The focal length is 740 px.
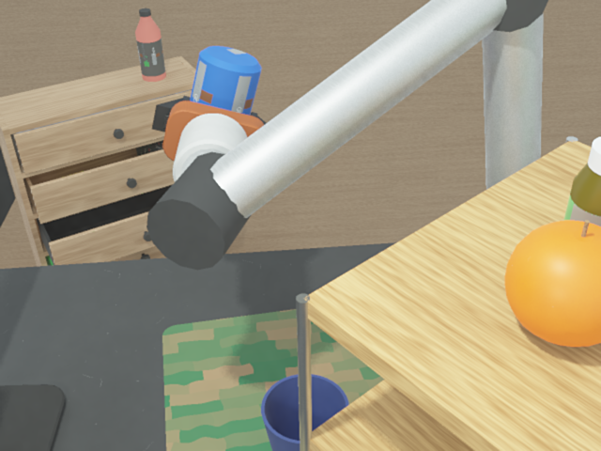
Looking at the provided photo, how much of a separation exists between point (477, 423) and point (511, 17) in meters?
0.390

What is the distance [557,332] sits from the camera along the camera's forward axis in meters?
0.416

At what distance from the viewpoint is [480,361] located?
17.17 inches

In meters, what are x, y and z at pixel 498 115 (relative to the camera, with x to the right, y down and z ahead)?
(0.192, -0.107, 0.717)

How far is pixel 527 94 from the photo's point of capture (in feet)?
2.293

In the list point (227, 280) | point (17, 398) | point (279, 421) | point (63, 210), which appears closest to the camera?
point (279, 421)

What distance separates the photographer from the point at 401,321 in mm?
464

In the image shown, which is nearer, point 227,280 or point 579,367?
point 579,367

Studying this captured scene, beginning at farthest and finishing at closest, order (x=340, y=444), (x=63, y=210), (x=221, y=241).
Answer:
(x=63, y=210) → (x=221, y=241) → (x=340, y=444)

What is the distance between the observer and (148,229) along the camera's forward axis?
0.618m

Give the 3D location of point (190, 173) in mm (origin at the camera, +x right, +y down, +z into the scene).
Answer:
(-93, -44, 624)

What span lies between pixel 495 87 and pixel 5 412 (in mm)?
597

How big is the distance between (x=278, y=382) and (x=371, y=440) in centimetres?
15.9

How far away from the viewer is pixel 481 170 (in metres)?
2.832

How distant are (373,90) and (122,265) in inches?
19.50

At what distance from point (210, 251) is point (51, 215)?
56.36 inches

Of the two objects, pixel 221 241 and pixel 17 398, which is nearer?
pixel 221 241

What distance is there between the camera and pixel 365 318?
0.467 m

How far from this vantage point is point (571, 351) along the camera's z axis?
44.1cm

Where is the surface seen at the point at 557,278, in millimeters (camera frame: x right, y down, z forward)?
(141, 29, 407)

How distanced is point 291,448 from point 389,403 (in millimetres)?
116

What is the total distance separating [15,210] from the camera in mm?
2666
